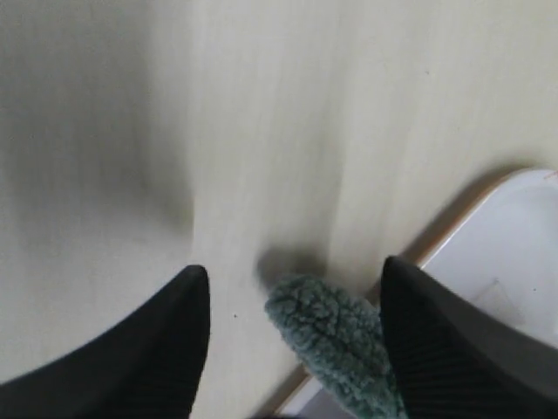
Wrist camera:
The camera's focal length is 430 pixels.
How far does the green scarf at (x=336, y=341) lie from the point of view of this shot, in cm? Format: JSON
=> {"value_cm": 13.9}
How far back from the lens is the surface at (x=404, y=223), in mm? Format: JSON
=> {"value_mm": 170}
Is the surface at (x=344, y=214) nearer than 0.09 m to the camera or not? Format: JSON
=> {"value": false}
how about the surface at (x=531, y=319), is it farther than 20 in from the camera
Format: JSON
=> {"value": false}
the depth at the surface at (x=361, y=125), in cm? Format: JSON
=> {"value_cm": 14.7}
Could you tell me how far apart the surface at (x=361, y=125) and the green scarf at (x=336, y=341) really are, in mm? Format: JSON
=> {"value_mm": 72}
